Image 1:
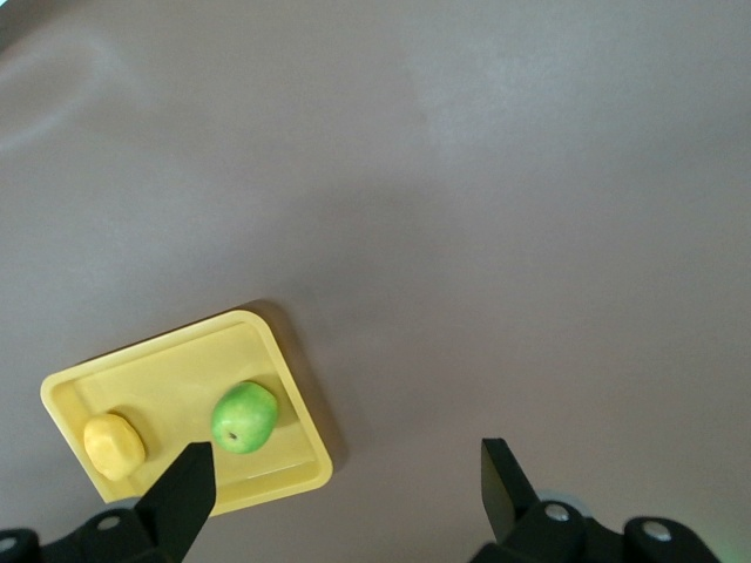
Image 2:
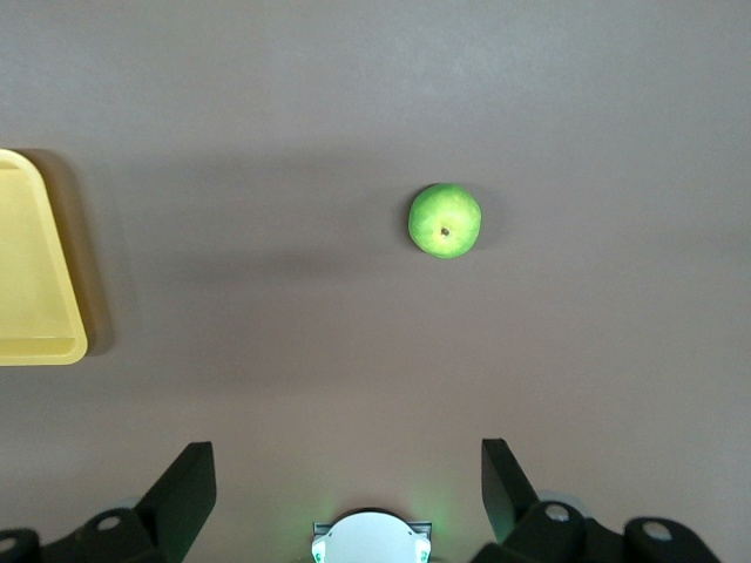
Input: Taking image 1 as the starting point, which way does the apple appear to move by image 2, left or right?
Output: Right
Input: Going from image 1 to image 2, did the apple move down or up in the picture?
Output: Up
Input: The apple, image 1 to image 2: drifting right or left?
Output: Right
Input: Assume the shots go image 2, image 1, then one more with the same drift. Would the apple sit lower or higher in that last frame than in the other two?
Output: Lower
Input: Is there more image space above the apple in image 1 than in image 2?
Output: Yes
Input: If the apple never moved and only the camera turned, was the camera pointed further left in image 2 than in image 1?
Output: Yes
